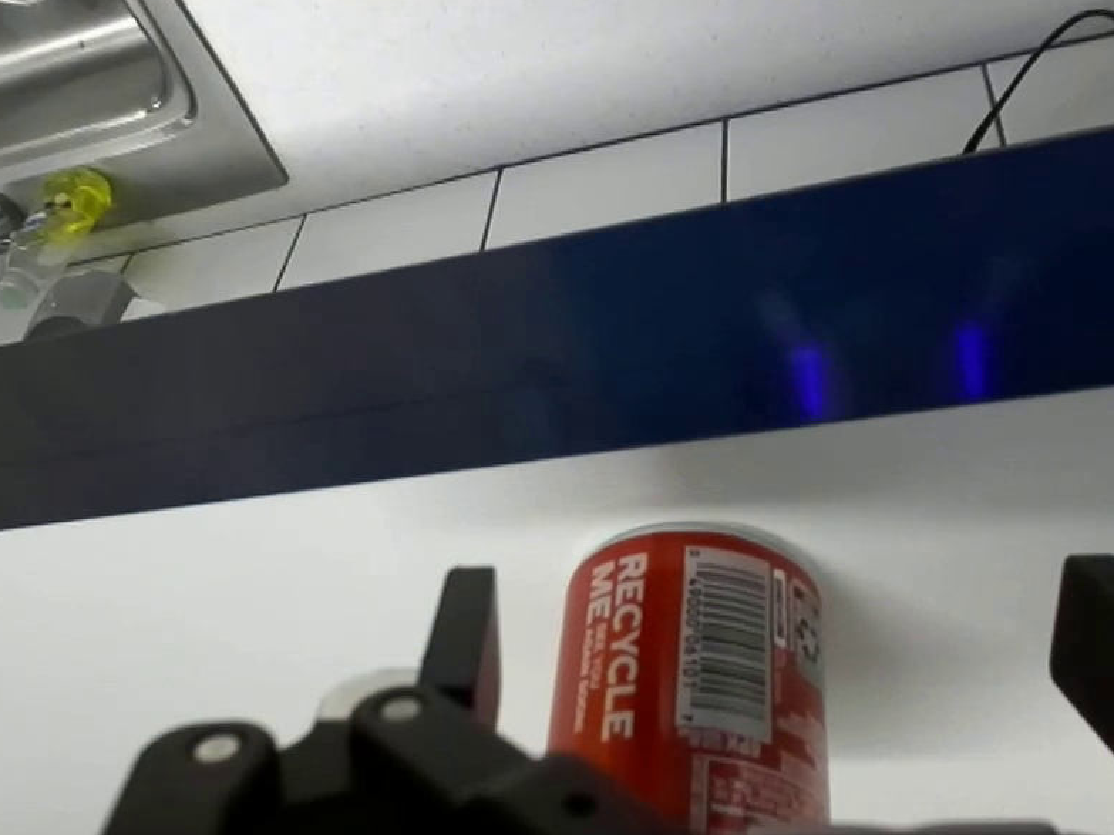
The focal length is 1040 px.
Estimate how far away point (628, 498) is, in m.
0.209
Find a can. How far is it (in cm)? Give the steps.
Location: (677, 665)
Endpoints: (555, 682), (824, 682)
Size in the image = 824 - 555 = 269 px
True size ≈ 5.5 cm
Distance = focal length × true size / size in the image = 1040 × 5.5 / 269 = 21.3 cm
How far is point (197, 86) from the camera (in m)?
0.891
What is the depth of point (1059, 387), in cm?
17.9
